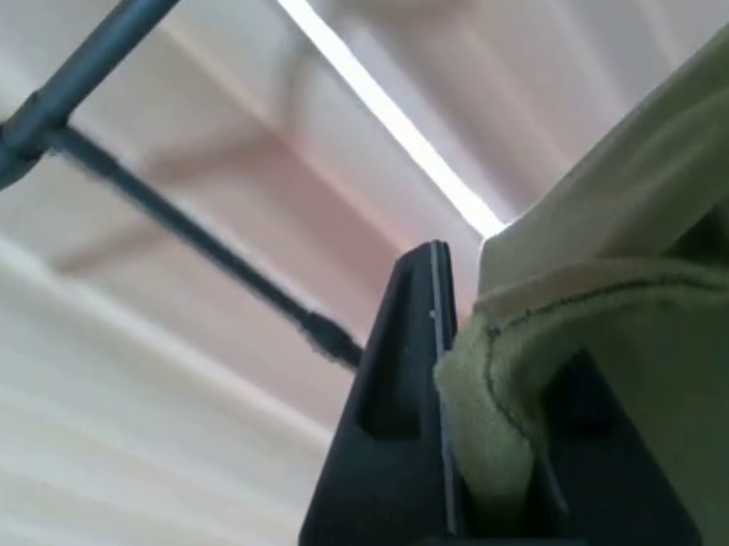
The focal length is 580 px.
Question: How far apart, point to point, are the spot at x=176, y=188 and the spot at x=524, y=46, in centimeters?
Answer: ~38.2 centimeters.

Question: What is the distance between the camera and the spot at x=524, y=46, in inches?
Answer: ~22.0 inches.

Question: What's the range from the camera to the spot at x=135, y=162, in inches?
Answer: ~23.5 inches.

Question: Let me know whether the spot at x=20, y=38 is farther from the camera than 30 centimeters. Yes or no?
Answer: Yes.

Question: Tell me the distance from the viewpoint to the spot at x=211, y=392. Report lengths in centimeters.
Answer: ~87.3 centimeters.

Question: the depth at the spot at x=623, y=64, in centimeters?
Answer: ~55.4 centimeters.

